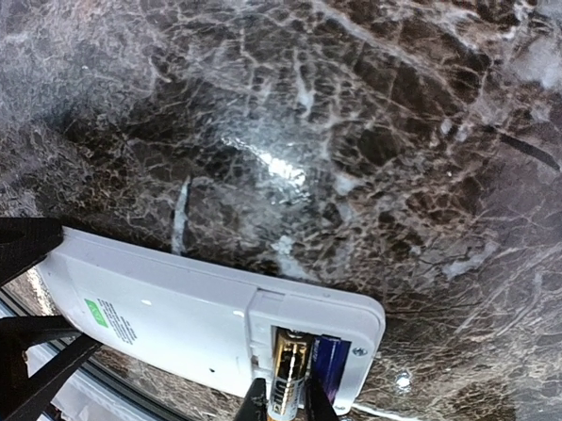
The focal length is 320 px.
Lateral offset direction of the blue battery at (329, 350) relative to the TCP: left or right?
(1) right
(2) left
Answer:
1
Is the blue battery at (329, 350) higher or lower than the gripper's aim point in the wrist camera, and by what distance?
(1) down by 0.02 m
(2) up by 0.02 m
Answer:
2
